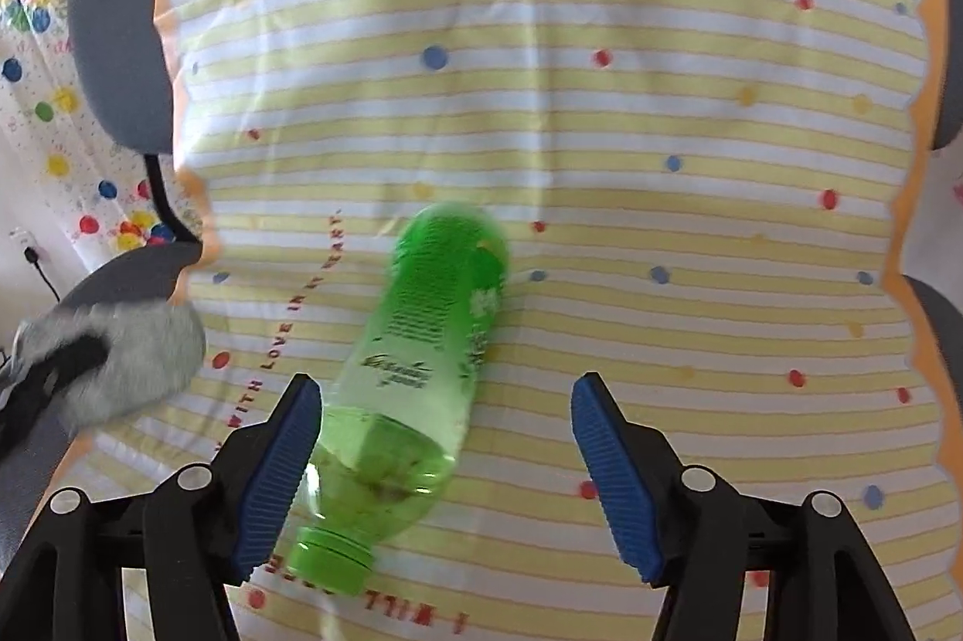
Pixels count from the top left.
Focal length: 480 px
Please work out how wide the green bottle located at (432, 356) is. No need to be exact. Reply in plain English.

About 60mm across.

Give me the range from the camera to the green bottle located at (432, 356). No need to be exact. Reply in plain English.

It's roughly 199mm from the lens.

